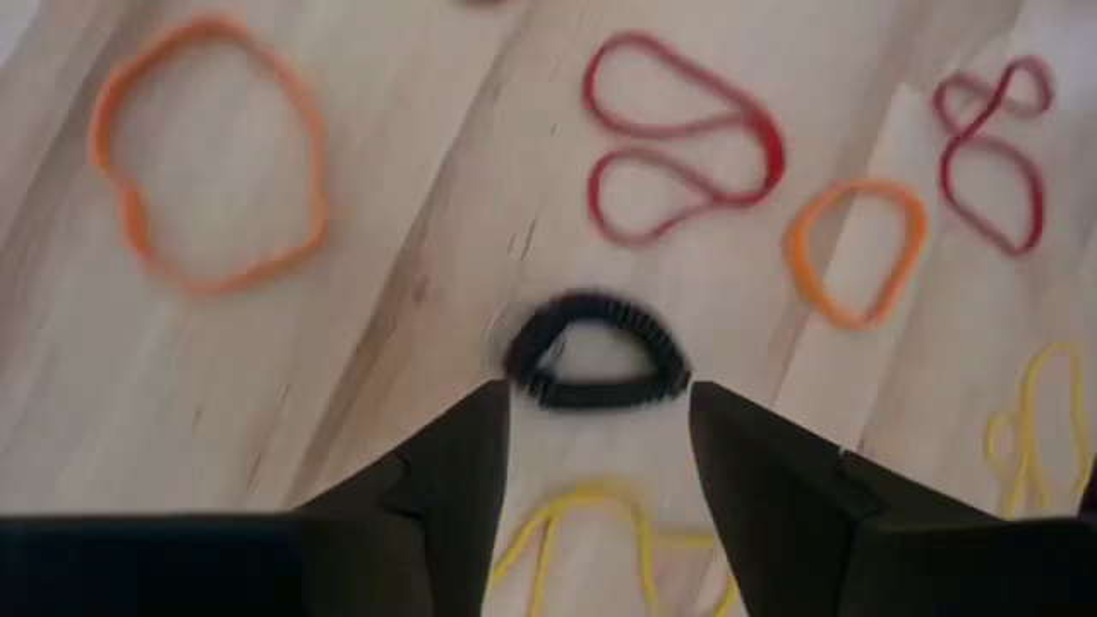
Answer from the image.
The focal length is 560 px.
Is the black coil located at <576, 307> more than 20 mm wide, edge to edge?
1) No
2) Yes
2
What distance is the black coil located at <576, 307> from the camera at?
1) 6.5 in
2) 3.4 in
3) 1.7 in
1
